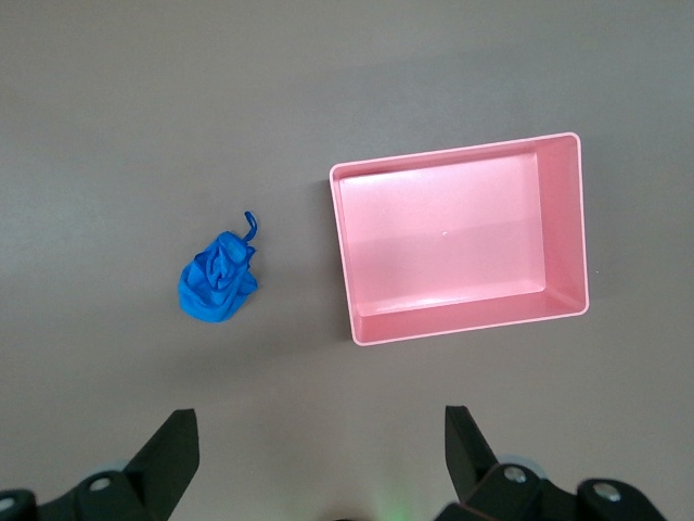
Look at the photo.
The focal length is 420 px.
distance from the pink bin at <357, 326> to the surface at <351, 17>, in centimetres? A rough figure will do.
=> 44cm
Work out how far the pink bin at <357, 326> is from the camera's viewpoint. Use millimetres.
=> 605mm
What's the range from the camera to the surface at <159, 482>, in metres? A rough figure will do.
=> 0.12m
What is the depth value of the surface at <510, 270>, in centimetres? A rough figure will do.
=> 65cm
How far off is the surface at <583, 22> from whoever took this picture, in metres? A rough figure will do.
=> 0.59m
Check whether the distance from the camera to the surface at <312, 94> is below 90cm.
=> yes
